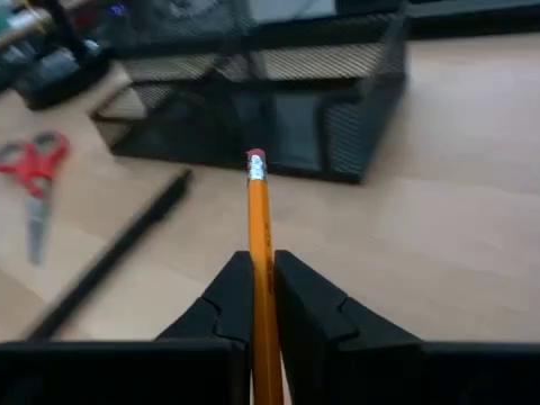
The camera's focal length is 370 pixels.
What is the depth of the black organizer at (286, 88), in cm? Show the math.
Actual size ≈ 21.2 cm
Opposite edges: (115, 94), (399, 94)
Size in the image = 399 − 115 = 284 px
Depth = focal length × actual size ÷ size in the image = 370 × 21.2 ÷ 284 = 27.6 cm
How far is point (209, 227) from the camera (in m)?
0.20
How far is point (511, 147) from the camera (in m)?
0.18
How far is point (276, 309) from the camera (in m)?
0.09
